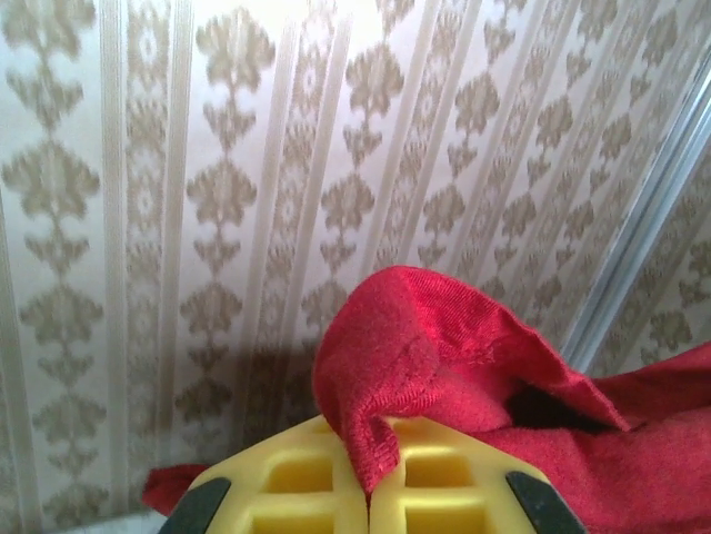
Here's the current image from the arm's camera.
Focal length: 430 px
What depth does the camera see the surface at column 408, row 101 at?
47.2cm

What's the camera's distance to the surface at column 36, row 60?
32.5cm

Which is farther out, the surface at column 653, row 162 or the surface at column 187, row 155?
the surface at column 653, row 162

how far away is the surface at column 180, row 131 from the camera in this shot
39.0cm

